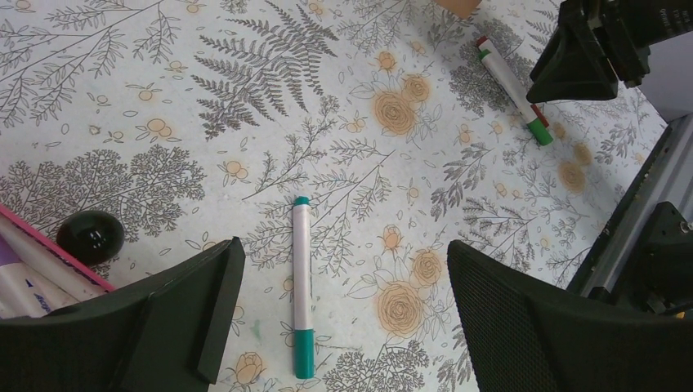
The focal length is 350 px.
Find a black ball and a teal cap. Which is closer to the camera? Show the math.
Black ball: at (90, 237), depth ≈ 18.5 cm
Teal cap: at (538, 130), depth ≈ 37.6 cm
Compare the depths: 18.5 < 37.6
Answer: black ball
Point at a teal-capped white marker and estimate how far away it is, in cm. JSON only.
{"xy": [304, 359], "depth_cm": 22.9}
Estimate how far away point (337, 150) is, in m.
0.292
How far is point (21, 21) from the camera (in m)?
0.234
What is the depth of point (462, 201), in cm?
32.2
